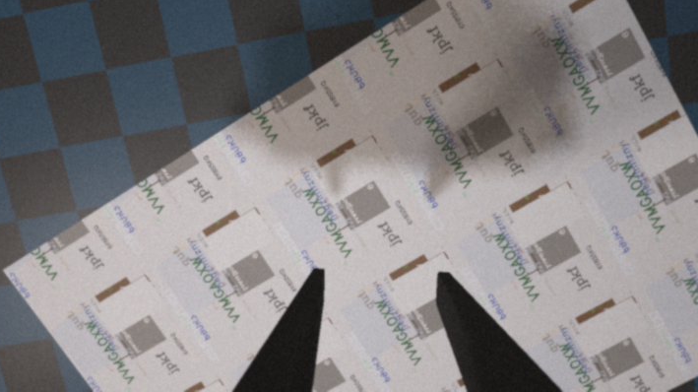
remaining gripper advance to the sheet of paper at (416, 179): 2.5 inches
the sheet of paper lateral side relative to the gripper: right
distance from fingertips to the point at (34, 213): 6.6 inches
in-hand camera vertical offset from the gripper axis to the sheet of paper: up 0.8 inches
